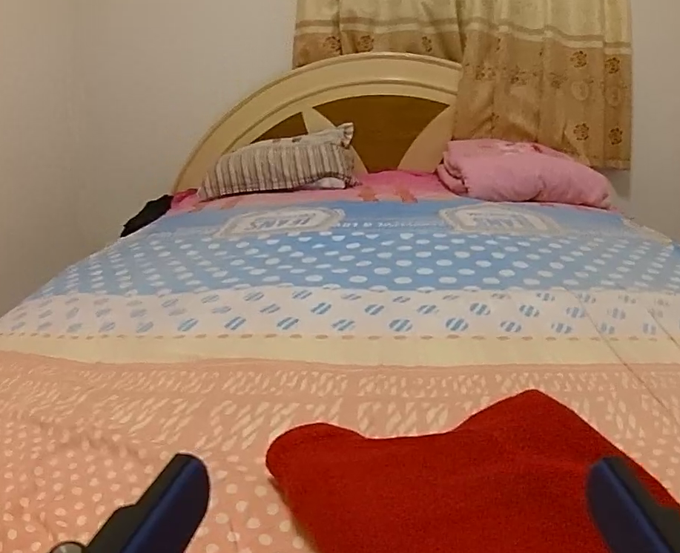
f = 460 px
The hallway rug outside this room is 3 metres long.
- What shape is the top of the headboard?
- The top of the headboard is a rounded arch.
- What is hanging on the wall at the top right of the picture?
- It is a curtain in beige and brown tones.
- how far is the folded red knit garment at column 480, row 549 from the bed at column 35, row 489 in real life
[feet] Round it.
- Looks like 1 foot.
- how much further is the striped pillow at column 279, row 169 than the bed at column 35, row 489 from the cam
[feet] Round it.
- Estimated 4 feet.
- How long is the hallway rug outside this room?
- The hallway rug is 3 metres long.
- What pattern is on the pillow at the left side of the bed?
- The pillow has a striped pattern.
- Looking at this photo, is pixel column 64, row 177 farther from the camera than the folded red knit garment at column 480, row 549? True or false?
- true
